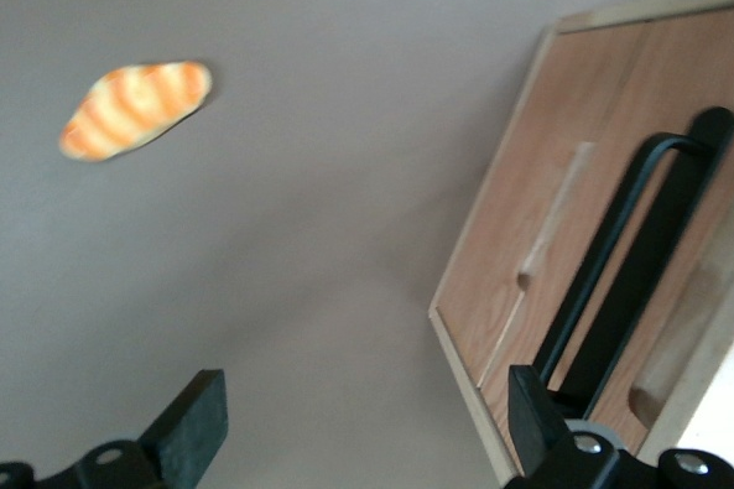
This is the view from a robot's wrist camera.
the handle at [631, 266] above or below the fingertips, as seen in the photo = Above.
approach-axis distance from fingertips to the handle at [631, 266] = 10cm.
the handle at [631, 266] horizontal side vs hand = Right.
